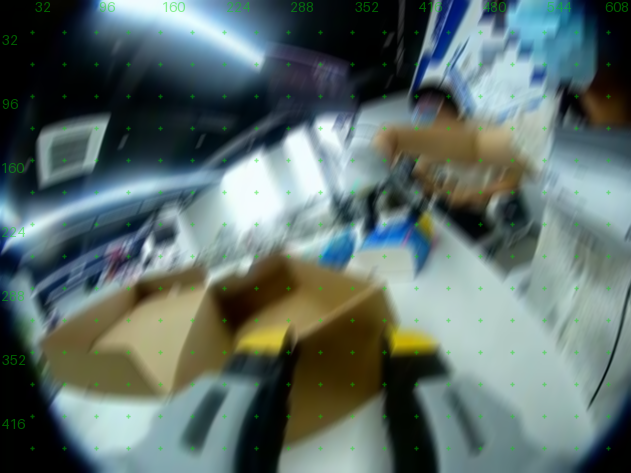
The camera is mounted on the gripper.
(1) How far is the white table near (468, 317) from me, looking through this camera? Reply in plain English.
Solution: Close to 16.3cm.
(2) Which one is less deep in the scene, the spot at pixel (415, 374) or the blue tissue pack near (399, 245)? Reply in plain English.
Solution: The spot at pixel (415, 374) is nearer.
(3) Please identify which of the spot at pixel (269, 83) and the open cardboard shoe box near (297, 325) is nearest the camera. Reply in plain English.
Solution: the open cardboard shoe box near (297, 325)
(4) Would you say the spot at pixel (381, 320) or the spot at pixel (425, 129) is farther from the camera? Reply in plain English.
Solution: The spot at pixel (425, 129) is further away.
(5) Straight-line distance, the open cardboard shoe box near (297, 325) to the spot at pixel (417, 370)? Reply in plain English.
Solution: I'd say 23.1cm.
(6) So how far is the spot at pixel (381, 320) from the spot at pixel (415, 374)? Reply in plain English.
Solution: Looks like 5.4cm.
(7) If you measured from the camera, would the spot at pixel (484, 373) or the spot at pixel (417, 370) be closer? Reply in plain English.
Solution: It looks like the spot at pixel (417, 370) is nearer.
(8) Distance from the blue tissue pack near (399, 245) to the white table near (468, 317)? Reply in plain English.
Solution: Around 13.9cm.
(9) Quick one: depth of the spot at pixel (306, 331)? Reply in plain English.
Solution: That's 10.4cm.
